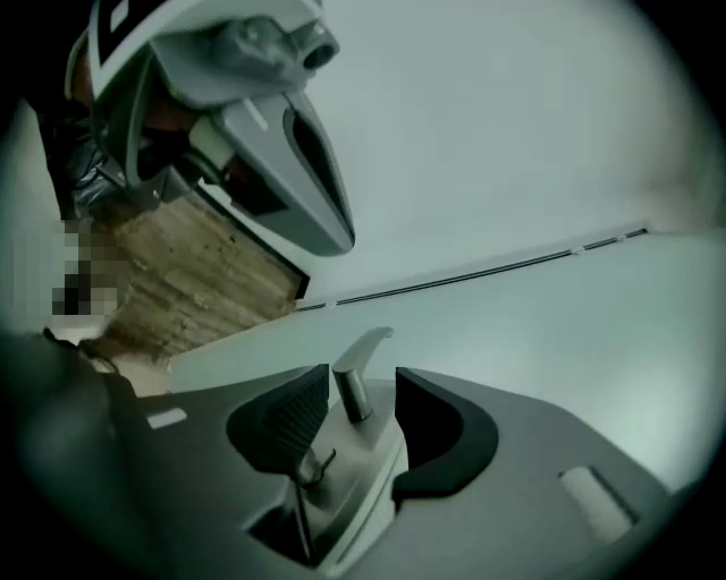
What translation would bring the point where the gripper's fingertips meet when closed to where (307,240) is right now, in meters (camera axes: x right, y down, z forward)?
(-0.021, -0.076, -0.025)

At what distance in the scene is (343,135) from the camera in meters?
0.502

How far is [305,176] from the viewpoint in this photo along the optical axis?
62mm

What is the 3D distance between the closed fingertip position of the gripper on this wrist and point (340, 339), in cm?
77.9

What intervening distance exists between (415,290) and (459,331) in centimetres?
27.3

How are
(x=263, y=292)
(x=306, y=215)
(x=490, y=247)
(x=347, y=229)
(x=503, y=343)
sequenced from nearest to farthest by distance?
(x=306, y=215)
(x=347, y=229)
(x=503, y=343)
(x=490, y=247)
(x=263, y=292)

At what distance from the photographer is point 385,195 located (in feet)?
2.247

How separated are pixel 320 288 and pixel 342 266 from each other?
0.214 meters

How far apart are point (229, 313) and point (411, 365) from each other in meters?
0.955

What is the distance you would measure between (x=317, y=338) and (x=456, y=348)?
70.8cm

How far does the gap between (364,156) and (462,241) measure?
23.06 inches

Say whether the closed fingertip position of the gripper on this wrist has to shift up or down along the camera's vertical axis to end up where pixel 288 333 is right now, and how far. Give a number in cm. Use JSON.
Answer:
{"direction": "down", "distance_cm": 25.6}

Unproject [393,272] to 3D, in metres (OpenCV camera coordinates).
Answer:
(0.157, -0.081, 0.909)

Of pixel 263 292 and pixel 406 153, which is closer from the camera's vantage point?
pixel 406 153

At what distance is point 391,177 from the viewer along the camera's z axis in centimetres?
61.6

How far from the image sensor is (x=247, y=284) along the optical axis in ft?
3.029

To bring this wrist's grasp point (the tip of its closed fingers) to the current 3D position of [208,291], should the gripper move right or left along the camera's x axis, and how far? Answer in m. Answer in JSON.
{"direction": "left", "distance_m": 0.807}

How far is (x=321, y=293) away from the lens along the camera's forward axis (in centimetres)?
110.7

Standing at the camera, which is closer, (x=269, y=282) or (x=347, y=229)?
(x=347, y=229)

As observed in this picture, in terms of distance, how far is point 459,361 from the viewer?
0.533 m

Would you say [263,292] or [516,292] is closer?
[516,292]

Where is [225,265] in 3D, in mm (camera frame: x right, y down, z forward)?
(-788, -124, 814)

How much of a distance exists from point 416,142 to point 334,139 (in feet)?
0.996

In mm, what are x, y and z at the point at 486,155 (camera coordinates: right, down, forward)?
(455, -491, 460)

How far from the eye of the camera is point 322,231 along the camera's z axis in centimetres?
7.6

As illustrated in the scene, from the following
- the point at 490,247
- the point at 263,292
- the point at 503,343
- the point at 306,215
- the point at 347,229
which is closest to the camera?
the point at 306,215

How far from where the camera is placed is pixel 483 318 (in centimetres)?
56.3
